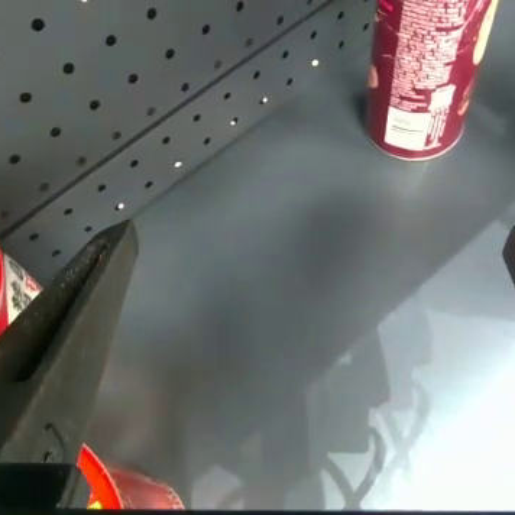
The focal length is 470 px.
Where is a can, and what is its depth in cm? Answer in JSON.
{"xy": [430, 31], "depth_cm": 22.6}
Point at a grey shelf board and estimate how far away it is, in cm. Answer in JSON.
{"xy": [327, 382], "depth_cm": 25.9}
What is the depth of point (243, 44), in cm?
28.8
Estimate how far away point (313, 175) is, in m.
0.314
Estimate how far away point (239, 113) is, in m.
0.322
